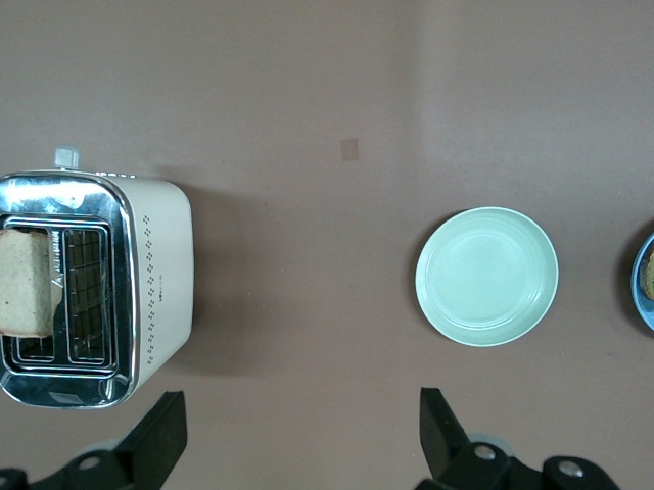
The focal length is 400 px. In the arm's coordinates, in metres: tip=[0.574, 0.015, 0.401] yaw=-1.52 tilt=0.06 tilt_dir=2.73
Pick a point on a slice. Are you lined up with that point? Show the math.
Slice: pixel (26, 303)
Spot straight below the gripper: (331, 251)
Offset right in the image ≈ -0.294 m
Offset up in the image ≈ -0.018 m
Image right, in the arm's axes = (cos(yaw), sin(yaw)) = (cos(-1.52), sin(-1.52)) = (0.051, -0.999)
Image up, in the arm's axes = (-sin(yaw), cos(yaw)) = (0.999, 0.051)
Move = offset right × image right + offset up × image up = -0.294 × (0.051, -0.999) + (-0.018) × (0.999, 0.051) = (-0.033, 0.293) m
Target = tip + move = (0.574, 0.015) + (-0.033, 0.293) = (0.541, 0.308) m
Length of the move = √((-0.033)² + 0.293²) = 0.295 m
Lined up (within 0.02 m)? 0.295 ≥ 0.02, so no
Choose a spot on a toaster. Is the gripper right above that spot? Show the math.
Toaster: pixel (119, 229)
Spot straight below the gripper: (331, 251)
Offset right in the image ≈ -0.203 m
Offset up in the image ≈ 0.052 m
Image right, in the arm's axes = (cos(yaw), sin(yaw)) = (cos(-1.52), sin(-1.52)) = (0.051, -0.999)
Image up, in the arm's axes = (-sin(yaw), cos(yaw)) = (0.999, 0.051)
Move = offset right × image right + offset up × image up = -0.203 × (0.051, -0.999) + 0.052 × (0.999, 0.051) = (0.042, 0.205) m
Target = tip + move = (0.574, 0.015) + (0.042, 0.205) = (0.616, 0.220) m
Length of the move = √(0.042² + 0.205²) = 0.209 m
Lined up (within 0.02 m)? 0.209 ≥ 0.02, so no
